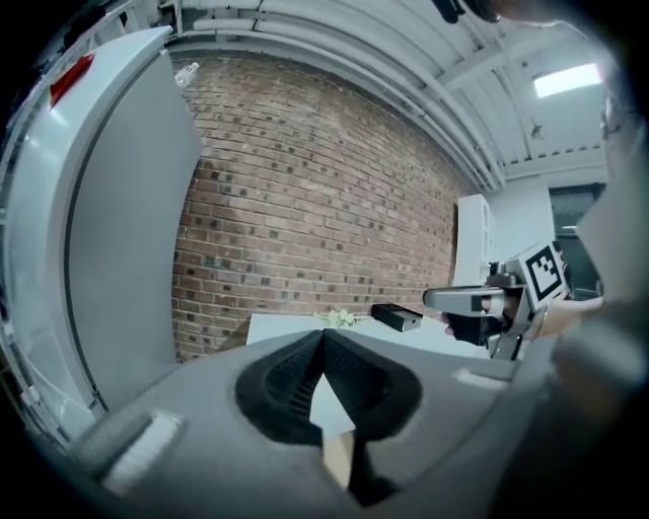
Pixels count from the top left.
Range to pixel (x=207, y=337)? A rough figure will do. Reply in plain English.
About 616 mm.
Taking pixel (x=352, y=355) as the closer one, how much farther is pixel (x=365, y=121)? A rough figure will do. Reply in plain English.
829 mm, approximately.
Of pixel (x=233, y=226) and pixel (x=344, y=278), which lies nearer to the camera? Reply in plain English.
Pixel (x=233, y=226) is nearer the lens.
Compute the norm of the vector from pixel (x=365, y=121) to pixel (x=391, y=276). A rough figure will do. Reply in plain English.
1167 mm
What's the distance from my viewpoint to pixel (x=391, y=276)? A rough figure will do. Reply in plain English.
That's 1026 mm.
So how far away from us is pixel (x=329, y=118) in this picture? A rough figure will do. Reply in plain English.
Its depth is about 793 mm.
